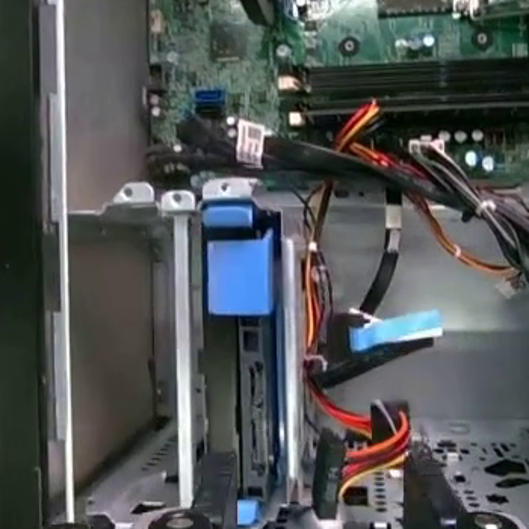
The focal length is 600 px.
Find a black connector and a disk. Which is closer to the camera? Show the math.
Black connector: at (328, 469), depth ≈ 18.5 cm
Disk: at (253, 386), depth ≈ 21.7 cm
Compare the depths: 18.5 < 21.7
Closer to the camera: black connector
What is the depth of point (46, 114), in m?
0.208
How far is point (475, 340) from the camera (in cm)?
35.4
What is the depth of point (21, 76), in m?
0.203
